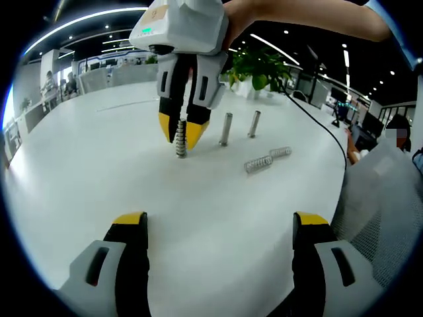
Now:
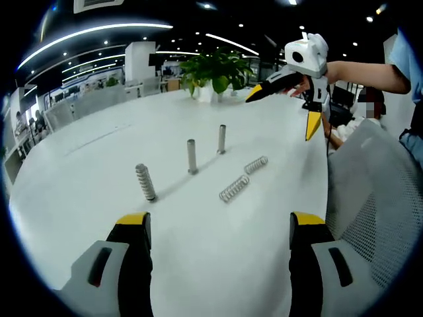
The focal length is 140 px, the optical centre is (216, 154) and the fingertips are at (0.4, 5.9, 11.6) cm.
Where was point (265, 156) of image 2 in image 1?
[290, 147]
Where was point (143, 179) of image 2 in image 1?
[182, 132]
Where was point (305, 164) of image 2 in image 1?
[324, 166]
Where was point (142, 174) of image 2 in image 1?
[183, 126]
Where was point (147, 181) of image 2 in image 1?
[183, 136]
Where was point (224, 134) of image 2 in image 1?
[257, 120]
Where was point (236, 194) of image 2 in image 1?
[259, 169]
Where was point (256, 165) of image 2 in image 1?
[281, 153]
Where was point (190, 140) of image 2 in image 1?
[228, 114]
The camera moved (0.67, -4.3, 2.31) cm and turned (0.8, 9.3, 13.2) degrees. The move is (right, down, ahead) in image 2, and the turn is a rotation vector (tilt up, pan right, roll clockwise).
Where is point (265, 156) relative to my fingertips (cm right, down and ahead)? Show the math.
In image 1: (290, 147)
Lens distortion: too large to triangulate
Depth by eye ≈ 28.8 cm
Right of the camera ≈ 10.4 cm
Down from the camera ≈ 0.4 cm
From the fingertips = (right, down, depth) - fingertips = (10.4, 0.4, 28.8) - (0.4, 5.9, 11.6) = (10.0, -5.5, 17.2) cm
Between the fingers? no
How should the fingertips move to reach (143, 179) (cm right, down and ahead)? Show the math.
In image 1: (182, 132)
Lens distortion: too large to triangulate
Depth by eye ≈ 15.2 cm
Right of the camera ≈ -8.9 cm
Down from the camera ≈ 3.0 cm
From the fingertips = (right, down, depth) - fingertips = (-8.9, 3.0, 15.2) - (0.4, 5.9, 11.6) = (-9.3, -2.9, 3.6) cm
Between the fingers? no
